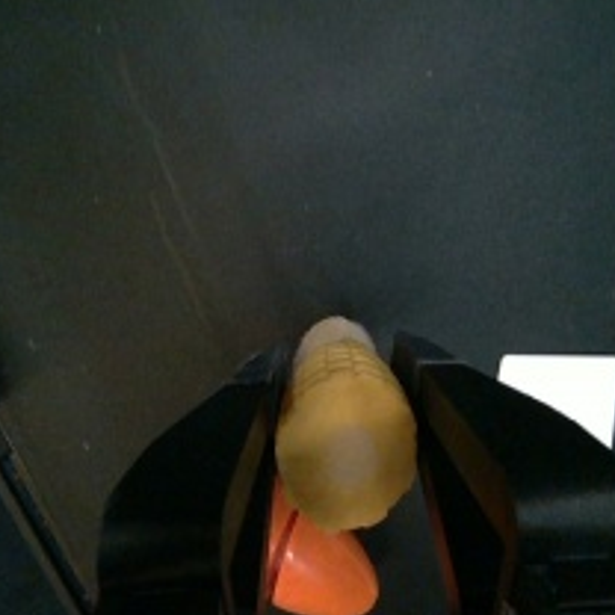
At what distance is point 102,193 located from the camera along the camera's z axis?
17.6cm

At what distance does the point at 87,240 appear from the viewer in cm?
18.2

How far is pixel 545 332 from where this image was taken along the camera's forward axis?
6.94 inches

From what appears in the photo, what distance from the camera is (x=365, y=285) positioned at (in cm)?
17.7

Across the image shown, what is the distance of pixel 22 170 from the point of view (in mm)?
176

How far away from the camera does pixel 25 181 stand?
0.583ft

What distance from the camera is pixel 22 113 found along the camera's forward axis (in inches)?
6.73
